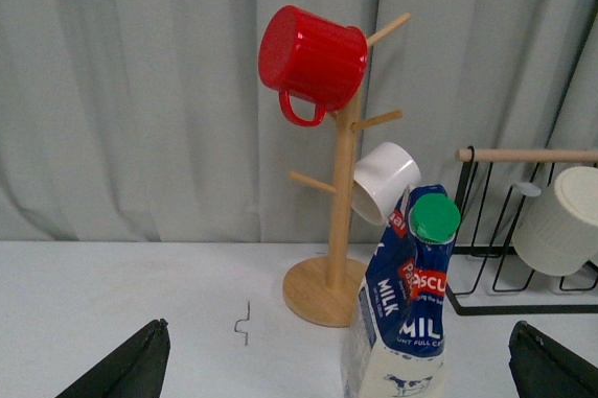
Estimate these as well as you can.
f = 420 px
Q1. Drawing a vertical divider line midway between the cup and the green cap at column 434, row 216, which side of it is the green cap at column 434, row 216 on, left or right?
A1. right

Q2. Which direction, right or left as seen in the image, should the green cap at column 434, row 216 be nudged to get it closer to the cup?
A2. left

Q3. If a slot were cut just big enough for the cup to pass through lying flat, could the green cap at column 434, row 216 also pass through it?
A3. yes

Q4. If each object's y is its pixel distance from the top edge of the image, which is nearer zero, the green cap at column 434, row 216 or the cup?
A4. the cup

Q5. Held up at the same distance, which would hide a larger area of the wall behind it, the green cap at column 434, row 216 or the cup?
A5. the cup

